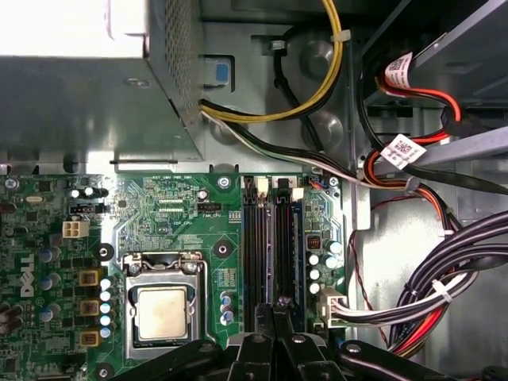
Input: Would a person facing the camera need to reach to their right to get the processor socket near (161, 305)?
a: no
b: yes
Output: b: yes
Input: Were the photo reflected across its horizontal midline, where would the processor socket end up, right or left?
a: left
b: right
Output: a: left
